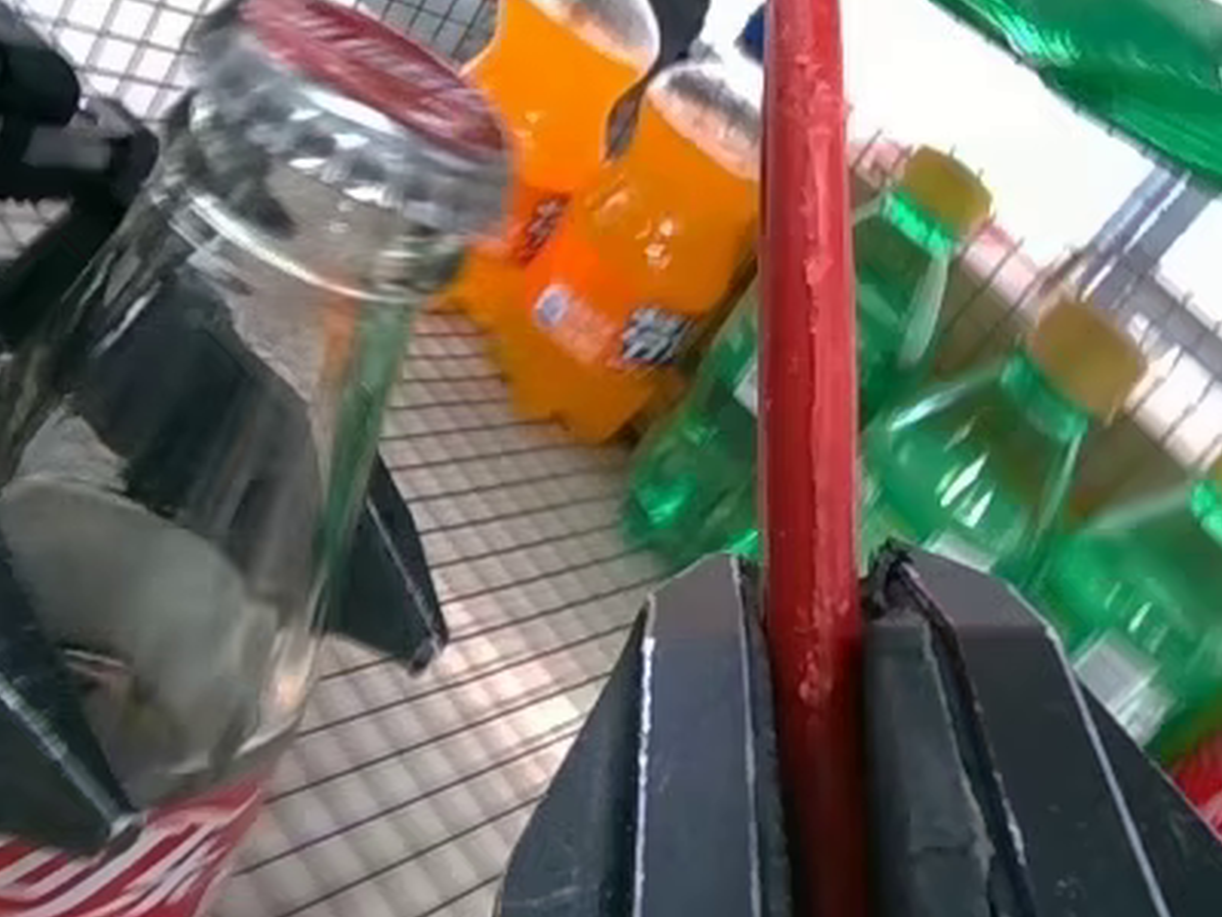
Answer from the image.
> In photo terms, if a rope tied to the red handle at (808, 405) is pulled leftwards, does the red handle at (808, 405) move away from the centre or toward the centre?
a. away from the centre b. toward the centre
b. toward the centre
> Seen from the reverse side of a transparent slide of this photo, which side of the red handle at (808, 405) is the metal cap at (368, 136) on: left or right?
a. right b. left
a. right
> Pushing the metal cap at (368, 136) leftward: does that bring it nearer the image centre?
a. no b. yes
a. no
